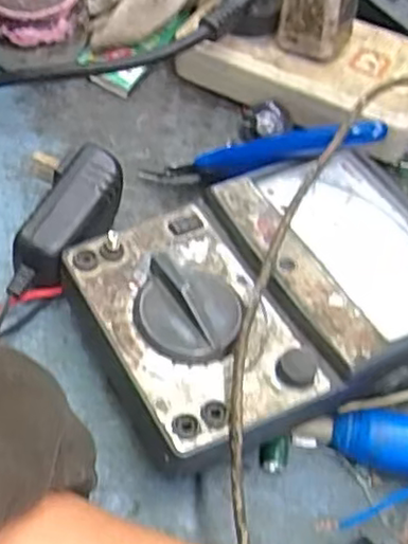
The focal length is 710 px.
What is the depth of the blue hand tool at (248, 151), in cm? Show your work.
Edge pixels: (149, 181), (386, 123)
Actual size parallel to the image plane ~ 12.4 cm
Size in the image = sqrt((386 - 149)**2 + (181 - 123)**2) = 244 px
Distance = focal length * actual size / size in the image = 710 * 12.4 / 244 = 36.1 cm
